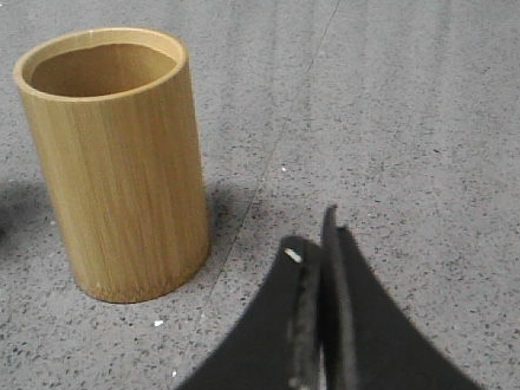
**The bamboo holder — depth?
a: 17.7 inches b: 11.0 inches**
b

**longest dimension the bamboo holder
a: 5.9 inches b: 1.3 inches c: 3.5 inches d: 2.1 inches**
a

